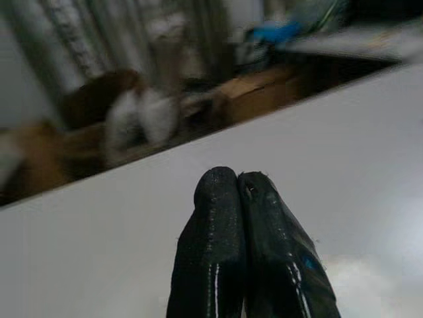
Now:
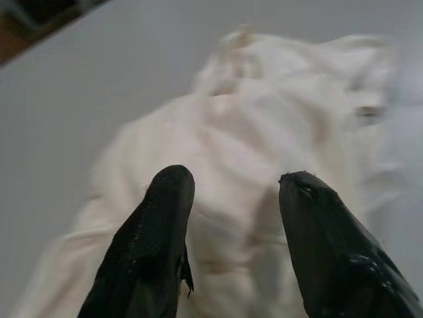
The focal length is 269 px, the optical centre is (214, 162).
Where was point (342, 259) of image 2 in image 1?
on the gripper
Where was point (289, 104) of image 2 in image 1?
out of view
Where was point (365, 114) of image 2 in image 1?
out of view
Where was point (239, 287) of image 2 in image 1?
out of view
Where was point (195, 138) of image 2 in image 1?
out of view
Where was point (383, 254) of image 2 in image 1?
on the gripper
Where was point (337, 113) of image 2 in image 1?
out of view
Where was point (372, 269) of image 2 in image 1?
on the gripper
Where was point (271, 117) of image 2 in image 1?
out of view
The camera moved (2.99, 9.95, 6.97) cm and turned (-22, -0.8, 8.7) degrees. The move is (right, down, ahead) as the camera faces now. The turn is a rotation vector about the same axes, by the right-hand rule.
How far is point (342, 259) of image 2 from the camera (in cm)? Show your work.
Same point in image 1: it moves with the camera, so can't triangulate
Depth ~ 6.1 cm
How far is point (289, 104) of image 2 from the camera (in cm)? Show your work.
Same point in image 1: out of view, so can't triangulate
Depth ~ 15.3 cm
